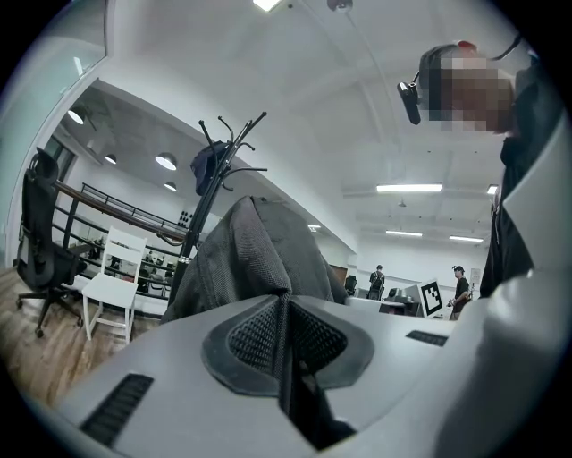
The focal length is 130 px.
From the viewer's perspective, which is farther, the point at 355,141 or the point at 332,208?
the point at 332,208

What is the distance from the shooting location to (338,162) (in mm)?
2965

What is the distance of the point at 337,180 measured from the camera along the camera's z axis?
11.745 ft

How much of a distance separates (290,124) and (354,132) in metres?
1.236

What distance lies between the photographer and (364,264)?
17.146ft

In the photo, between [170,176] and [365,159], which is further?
[170,176]

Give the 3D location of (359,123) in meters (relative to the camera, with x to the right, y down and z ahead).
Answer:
(1.384, -1.888, 1.872)

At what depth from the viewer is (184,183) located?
480.4 centimetres

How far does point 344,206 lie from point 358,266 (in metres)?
2.944

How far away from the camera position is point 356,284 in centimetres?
527.3

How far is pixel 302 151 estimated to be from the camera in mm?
2539

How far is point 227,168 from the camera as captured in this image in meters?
0.521

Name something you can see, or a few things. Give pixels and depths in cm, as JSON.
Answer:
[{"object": "rack", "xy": [217, 170], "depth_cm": 51.7}]

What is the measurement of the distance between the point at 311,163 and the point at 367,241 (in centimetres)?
451.1

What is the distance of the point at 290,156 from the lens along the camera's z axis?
2.311m

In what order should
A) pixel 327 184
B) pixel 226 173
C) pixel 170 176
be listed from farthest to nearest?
1. pixel 170 176
2. pixel 327 184
3. pixel 226 173

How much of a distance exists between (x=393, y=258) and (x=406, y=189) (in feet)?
13.197

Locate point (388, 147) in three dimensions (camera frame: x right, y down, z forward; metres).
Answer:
(2.075, -1.607, 2.015)
